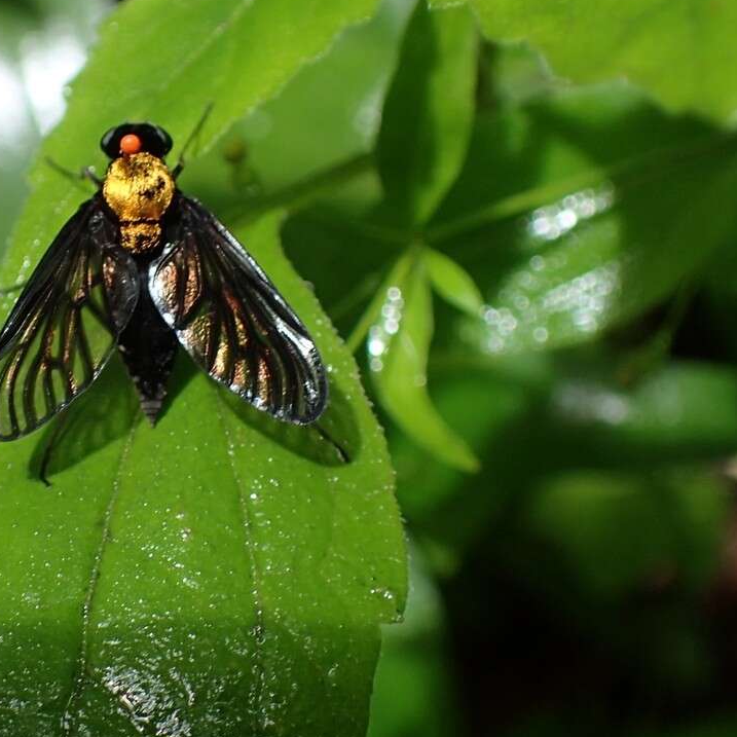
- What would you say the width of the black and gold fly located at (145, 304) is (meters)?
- Best guess: 0.011 m.
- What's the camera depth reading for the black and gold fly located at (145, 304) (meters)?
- Its depth is about 0.062 m.
